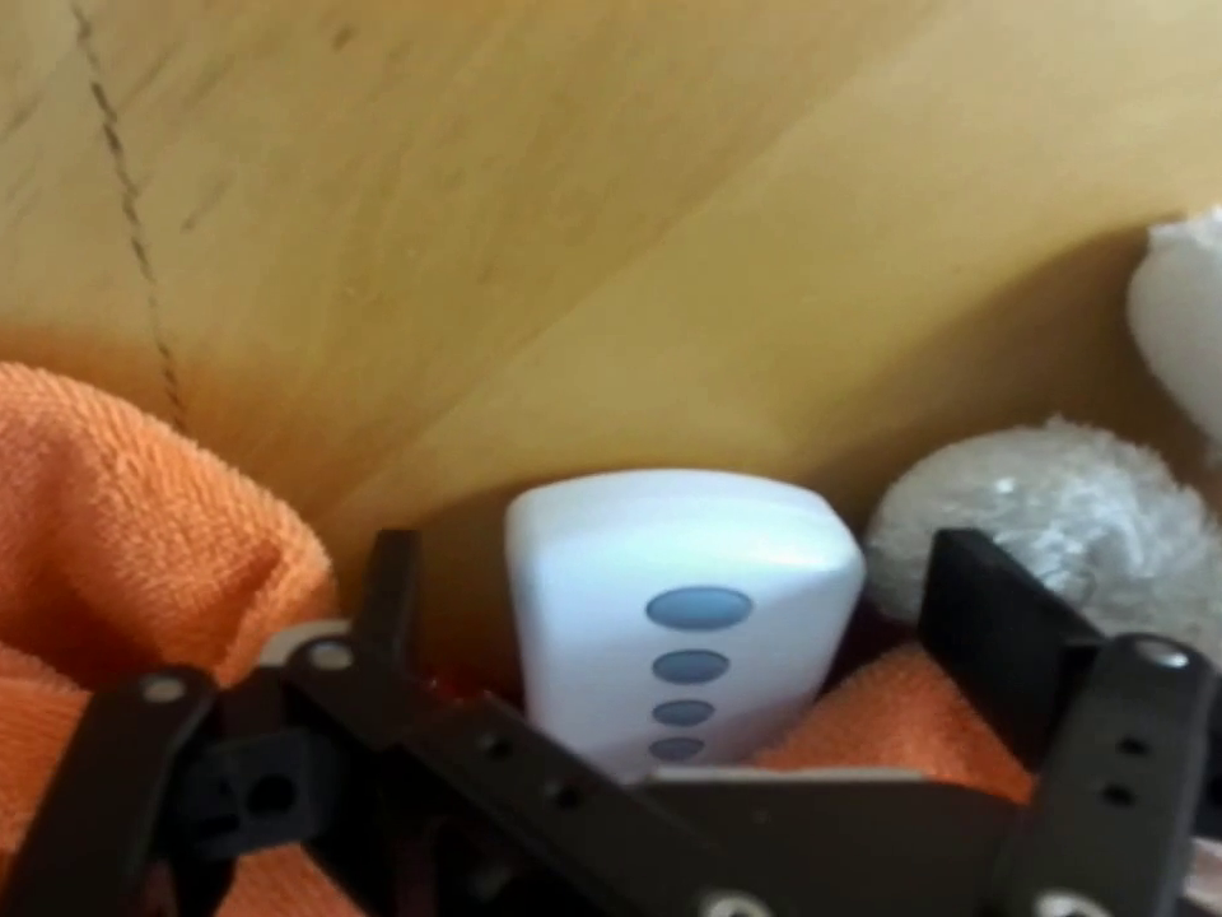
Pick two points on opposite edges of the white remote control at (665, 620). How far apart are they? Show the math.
Real size: about 5.8 cm
Endpoints: (518, 640), (859, 595)
Size in pixels = sqrt((859 - 518)^2 + (640 - 595)^2) = 344 px
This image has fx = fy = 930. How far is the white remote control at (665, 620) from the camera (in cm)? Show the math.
Distance = focal length * real size / size in pixels = 930 * 5.8 / 344 = 15.7 cm
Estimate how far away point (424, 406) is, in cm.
16.2
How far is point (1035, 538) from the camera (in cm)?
14.6
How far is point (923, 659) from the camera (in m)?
0.163
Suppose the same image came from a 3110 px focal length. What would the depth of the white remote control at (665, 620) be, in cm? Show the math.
Distance = focal length * real size / size in pixels = 3110 * 5.8 / 344 = 52.4 cm
